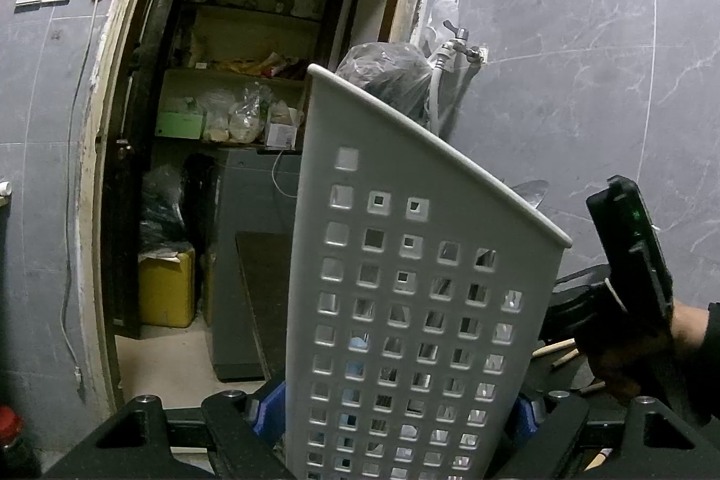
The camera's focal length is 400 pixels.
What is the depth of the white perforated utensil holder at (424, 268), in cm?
11.1
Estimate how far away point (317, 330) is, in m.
0.110
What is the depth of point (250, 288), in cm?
41.1
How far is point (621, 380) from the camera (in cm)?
24.2
